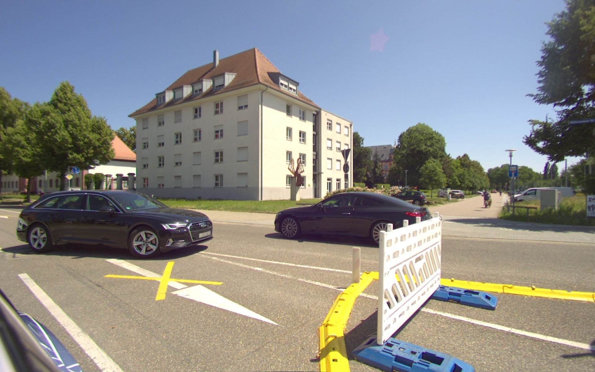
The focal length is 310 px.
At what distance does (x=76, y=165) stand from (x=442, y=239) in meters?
31.5

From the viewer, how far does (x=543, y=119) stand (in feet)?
57.5

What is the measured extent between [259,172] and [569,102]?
77.5ft

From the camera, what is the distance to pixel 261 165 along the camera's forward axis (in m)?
31.4

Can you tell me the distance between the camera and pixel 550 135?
52.7 ft

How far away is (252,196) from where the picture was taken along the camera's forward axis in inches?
1255

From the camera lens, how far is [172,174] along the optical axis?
3970cm

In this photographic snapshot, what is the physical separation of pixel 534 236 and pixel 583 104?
370 inches

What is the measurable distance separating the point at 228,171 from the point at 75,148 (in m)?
14.0

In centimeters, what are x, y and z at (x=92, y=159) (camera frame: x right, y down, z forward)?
(-1894, -236, 2917)

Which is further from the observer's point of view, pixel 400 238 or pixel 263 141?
pixel 263 141

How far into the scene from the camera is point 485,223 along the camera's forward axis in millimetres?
6855

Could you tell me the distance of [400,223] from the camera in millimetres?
7670

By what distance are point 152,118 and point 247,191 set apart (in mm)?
20020

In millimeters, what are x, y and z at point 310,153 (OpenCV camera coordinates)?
(2196, -3852, 39339)

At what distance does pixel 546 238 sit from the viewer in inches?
367

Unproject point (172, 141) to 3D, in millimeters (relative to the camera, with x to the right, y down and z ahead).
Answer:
(-15505, -5470, 39852)

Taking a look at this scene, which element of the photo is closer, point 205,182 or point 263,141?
point 263,141

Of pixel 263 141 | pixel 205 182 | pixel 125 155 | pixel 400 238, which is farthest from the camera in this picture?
pixel 125 155

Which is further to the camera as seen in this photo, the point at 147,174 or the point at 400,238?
the point at 147,174

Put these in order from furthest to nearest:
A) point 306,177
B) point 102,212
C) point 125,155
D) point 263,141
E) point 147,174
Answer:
point 125,155 → point 147,174 → point 306,177 → point 263,141 → point 102,212

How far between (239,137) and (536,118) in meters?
25.0

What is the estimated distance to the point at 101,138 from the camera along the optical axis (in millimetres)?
29005
